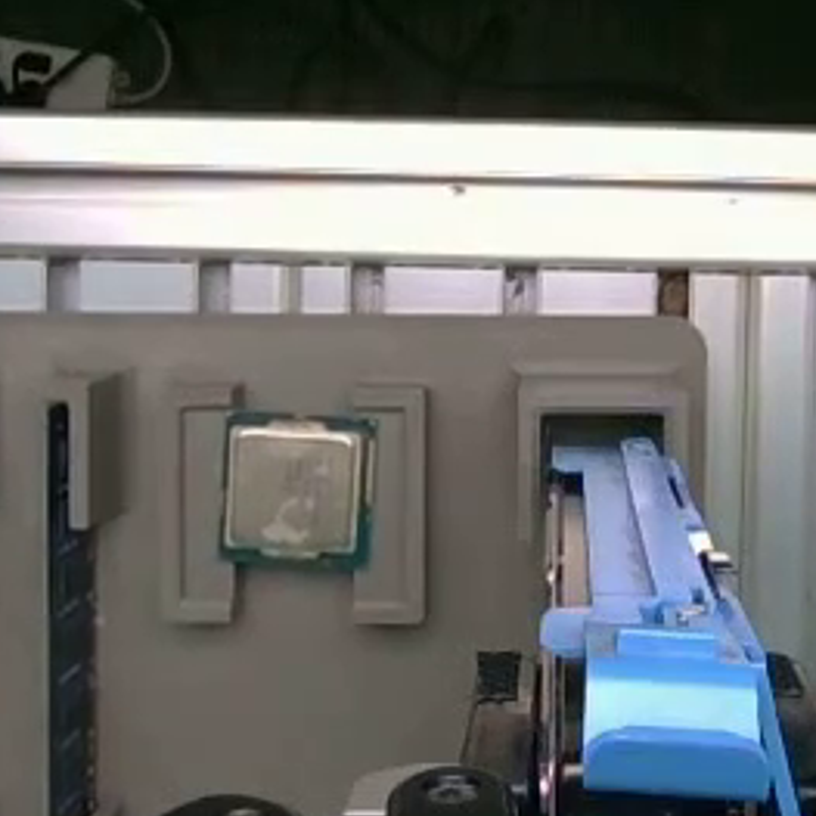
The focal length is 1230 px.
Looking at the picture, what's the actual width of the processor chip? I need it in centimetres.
3.6 cm.
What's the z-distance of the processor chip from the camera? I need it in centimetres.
30.0 cm.
